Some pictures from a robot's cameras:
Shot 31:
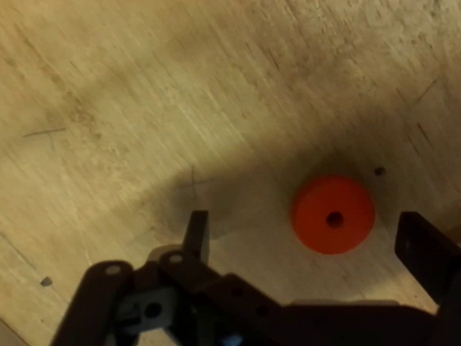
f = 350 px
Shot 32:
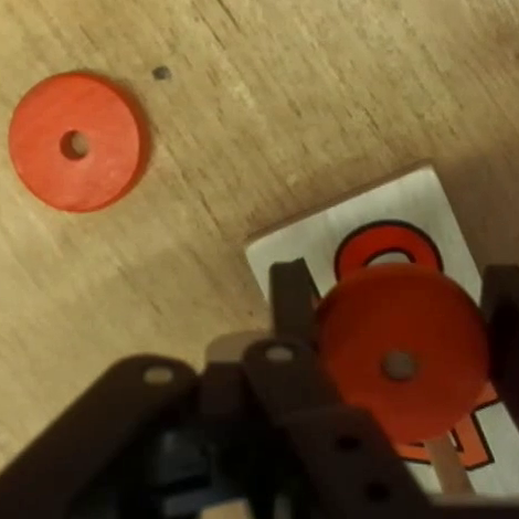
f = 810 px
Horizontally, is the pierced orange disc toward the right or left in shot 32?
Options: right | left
left
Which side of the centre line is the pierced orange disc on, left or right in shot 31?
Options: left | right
right
